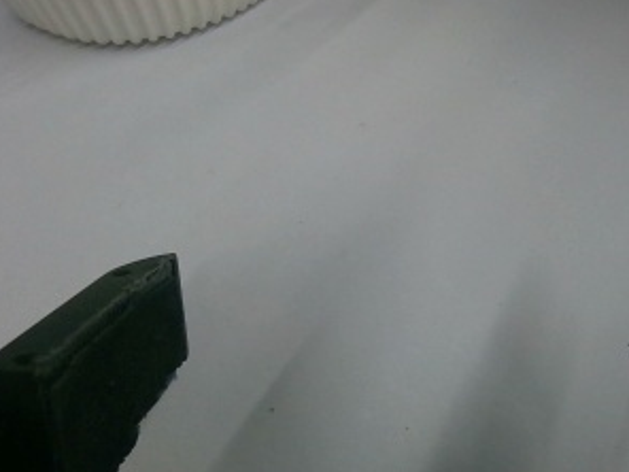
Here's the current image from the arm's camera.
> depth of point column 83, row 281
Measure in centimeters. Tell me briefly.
The distance from the camera to point column 83, row 281 is 14.9cm.
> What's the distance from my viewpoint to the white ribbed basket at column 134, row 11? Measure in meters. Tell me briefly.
The white ribbed basket at column 134, row 11 appears at a camera distance of 0.196m.
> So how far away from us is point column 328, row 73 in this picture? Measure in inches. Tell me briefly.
Point column 328, row 73 has a depth from the camera of 8.0in.
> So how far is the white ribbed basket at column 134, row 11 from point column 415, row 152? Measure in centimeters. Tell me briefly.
The white ribbed basket at column 134, row 11 and point column 415, row 152 are 12.7cm apart.
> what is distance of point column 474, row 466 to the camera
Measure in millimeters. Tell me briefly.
The estimated depth of point column 474, row 466 from the camera is 111mm.
